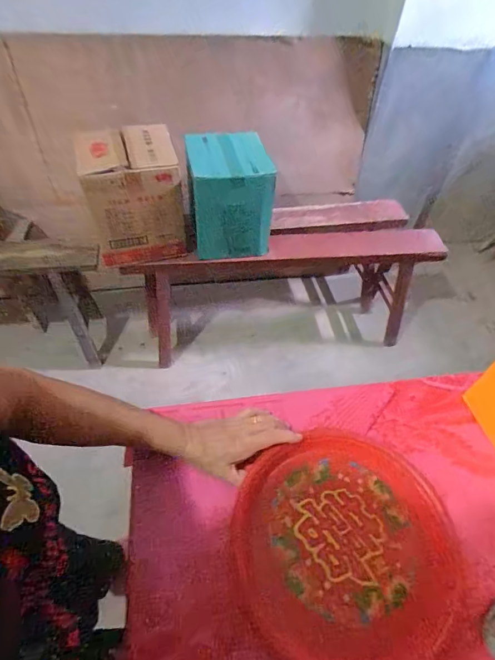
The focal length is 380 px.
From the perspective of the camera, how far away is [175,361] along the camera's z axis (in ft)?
6.164

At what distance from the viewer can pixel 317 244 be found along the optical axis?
1639 mm

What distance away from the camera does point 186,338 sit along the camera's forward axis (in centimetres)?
198.0

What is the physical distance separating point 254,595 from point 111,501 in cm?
108.4

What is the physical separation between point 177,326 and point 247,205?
829 mm

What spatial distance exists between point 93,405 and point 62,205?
1.796 metres

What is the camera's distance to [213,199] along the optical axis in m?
1.400

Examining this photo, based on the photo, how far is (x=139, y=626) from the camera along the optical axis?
1.252ft

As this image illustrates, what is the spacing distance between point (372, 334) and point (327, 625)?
5.816 ft

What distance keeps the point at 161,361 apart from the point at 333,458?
4.915 ft

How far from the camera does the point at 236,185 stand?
135.7 cm

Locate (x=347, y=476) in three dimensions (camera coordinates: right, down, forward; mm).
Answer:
(134, 196, 504)

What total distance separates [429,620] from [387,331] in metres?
1.708

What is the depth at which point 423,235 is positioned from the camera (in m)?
1.666

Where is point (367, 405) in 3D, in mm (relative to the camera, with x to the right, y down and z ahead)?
(185, 117, 580)

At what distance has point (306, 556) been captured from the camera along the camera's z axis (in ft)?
1.452

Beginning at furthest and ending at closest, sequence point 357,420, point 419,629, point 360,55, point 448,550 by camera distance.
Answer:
1. point 360,55
2. point 357,420
3. point 448,550
4. point 419,629

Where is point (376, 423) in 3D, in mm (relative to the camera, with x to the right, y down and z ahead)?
(194, 140, 566)

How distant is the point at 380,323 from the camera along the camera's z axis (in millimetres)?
2038

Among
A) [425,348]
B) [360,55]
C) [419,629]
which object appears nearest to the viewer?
[419,629]

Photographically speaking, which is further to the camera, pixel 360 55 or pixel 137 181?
pixel 360 55

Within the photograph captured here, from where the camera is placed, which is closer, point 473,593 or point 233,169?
point 473,593

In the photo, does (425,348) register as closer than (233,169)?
No
